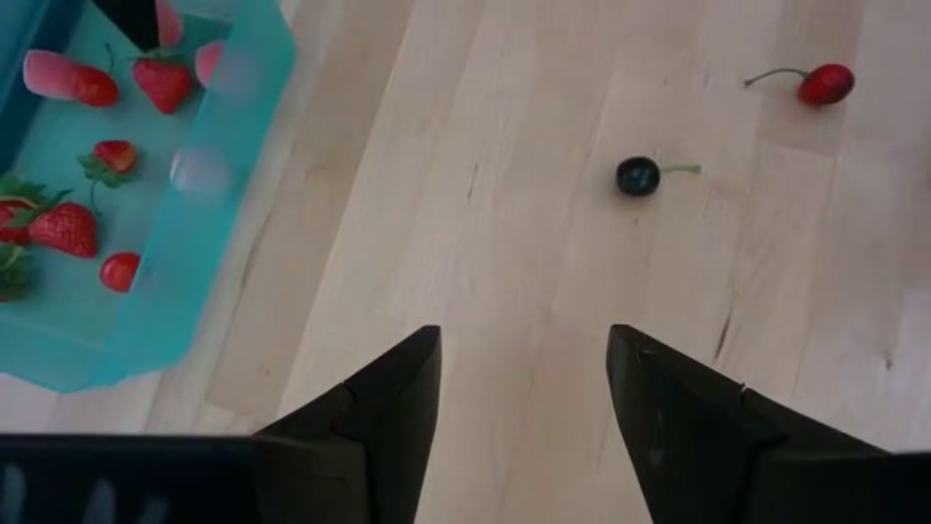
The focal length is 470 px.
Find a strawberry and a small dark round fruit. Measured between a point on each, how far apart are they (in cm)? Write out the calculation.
Strawberry: at (163, 77), depth ~ 30.1 cm
Small dark round fruit: at (637, 169), depth ~ 27.4 cm
Gap in the image plane ~ 30.3 cm
Depth gap = 30.1 - 27.4 = 2.7 cm
Total distance = sqrt(gap in the image plane**2 + depth gap**2) = sqrt(30.3**2 + 2.7**2) = 30.4 cm
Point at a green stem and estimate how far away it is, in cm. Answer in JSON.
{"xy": [783, 70], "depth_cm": 29.2}
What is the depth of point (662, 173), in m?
0.289
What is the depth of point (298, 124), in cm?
31.0
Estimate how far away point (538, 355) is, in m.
0.276
